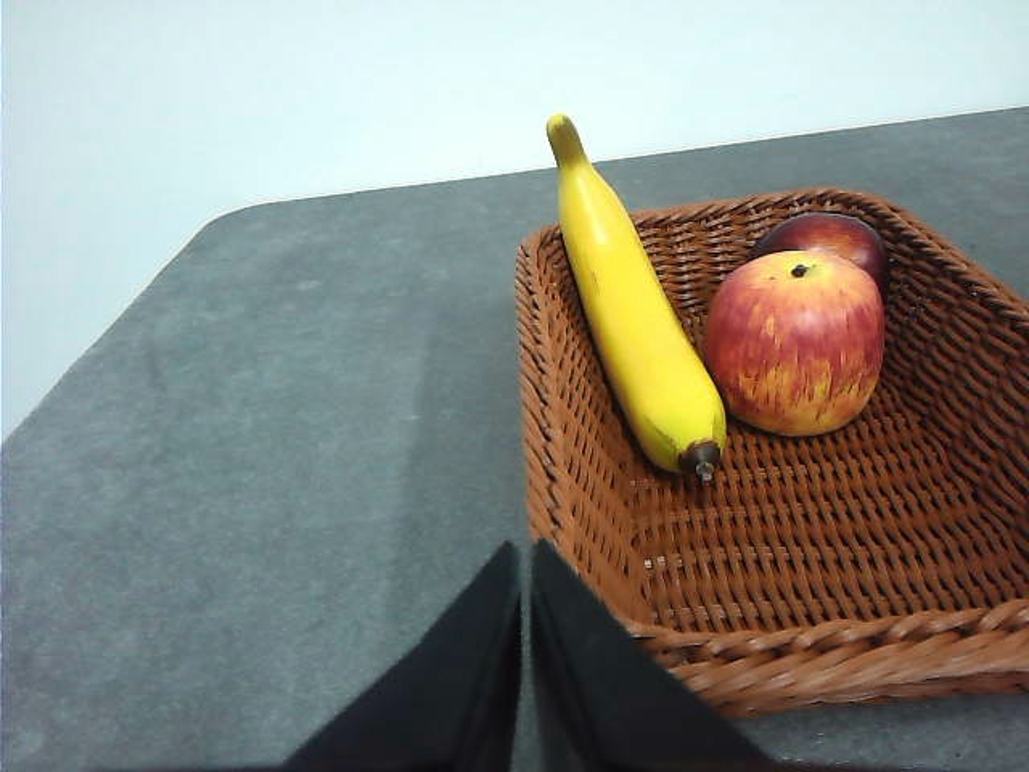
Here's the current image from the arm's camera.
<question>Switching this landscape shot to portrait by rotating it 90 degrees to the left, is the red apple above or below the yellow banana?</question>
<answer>Above</answer>
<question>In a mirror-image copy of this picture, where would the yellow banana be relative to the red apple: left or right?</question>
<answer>Right</answer>
